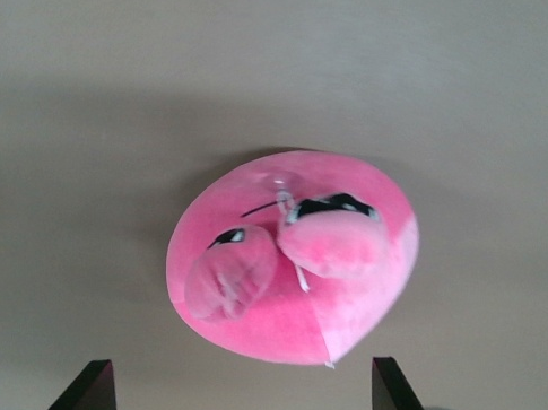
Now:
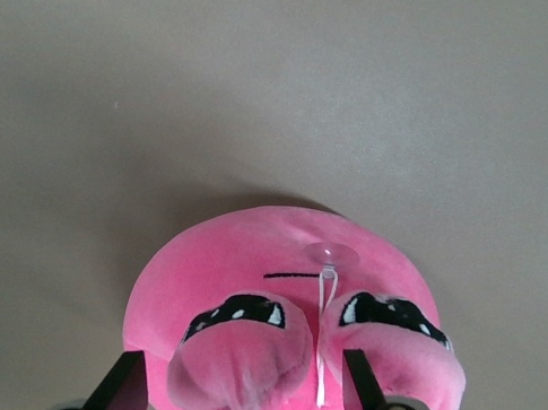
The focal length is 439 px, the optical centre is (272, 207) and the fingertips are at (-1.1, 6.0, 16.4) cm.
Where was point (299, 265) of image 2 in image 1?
[265, 199]
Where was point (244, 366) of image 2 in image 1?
[218, 273]
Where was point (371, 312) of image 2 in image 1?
[305, 209]
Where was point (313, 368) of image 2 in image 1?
[290, 267]
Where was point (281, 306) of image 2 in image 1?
[243, 229]
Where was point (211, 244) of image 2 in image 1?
[201, 209]
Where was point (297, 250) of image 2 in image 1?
[265, 188]
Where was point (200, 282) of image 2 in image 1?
[200, 239]
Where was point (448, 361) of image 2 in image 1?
[364, 223]
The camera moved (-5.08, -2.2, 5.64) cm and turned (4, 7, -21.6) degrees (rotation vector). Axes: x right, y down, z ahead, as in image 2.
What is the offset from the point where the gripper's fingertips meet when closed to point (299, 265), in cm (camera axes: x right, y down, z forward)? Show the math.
In image 1: (265, 199)
Lens distortion: small
Corrected for the turn = (265, 199) rotated by (-4, -7, 21.6) degrees = (210, 217)
Shift in x = 210 - 299 = -89 px
Pixels from centre = 210 - 272 = -62 px
Depth = (focal length * move right - pixels from centre * move ahead) / shift = (439 * (-5.08) - (-62) * 5.64) / (-89) = (-2230.12 - (-349.68)) / (-89) = -1880.44 / (-89) = 21.1 cm
Right of the camera = (x - centre x) * depth / focal length = (299 - 272) * 21.1 / 439 = 1.3 cm
Down from the camera = (y - centre y) * depth / focal length = (265 - 207) * 21.1 / 439 = 2.8 cm
From the fingertips = (right, down, depth) - fingertips = (1.3, 2.8, 21.1) - (-1.1, 6.0, 16.4) = (2.4, -3.2, 4.7) cm
Would closing now pinch that exact spot? no
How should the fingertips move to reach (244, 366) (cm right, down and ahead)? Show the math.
In image 1: (218, 273)
Lens distortion: small
Corrected for the turn = (218, 273) rotated by (-4, -7, 21.6) degrees = (135, 270)
Shift in x = 135 - 244 = -109 px
Pixels from centre = 135 - 272 = -137 px
Depth = (focal length * move right - pixels from centre * move ahead) / shift = (439 * (-5.08) - (-137) * 5.64) / (-109) = (-2230.12 - (-772.68)) / (-109) = -1457.44 / (-109) = 13.4 cm
Right of the camera = (x - centre x) * depth / focal length = (244 - 272) * 13.4 / 439 = -0.9 cm
Down from the camera = (y - centre y) * depth / focal length = (366 - 207) * 13.4 / 439 = 4.9 cm
From the fingertips = (right, down, depth) - fingertips = (-0.9, 4.9, 13.4) - (-1.1, 6.0, 16.4) = (0.2, -1.1, -3.0) cm
Would closing now pinch that exact spot? maybe
